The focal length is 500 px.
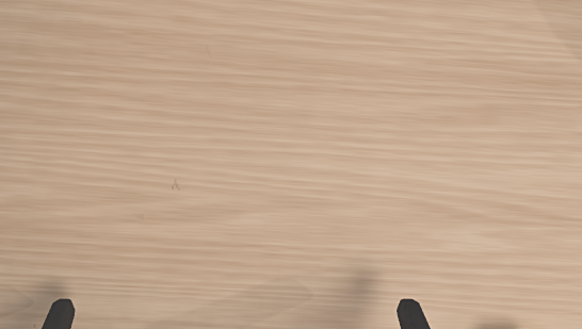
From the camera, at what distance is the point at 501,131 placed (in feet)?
0.524

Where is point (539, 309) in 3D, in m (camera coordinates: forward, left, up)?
(0.166, -0.078, -0.046)

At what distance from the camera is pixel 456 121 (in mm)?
157

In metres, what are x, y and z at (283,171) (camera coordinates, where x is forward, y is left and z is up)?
(0.148, 0.003, -0.002)

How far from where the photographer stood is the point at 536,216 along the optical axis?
16.4 cm

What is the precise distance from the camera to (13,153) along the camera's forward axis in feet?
0.438

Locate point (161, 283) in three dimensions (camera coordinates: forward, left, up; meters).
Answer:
(0.143, 0.039, -0.036)

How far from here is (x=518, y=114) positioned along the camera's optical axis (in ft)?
0.526

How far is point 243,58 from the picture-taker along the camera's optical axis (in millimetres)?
144

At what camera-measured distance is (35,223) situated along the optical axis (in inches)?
5.34

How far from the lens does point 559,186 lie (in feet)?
0.539

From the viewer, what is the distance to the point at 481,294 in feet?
0.531
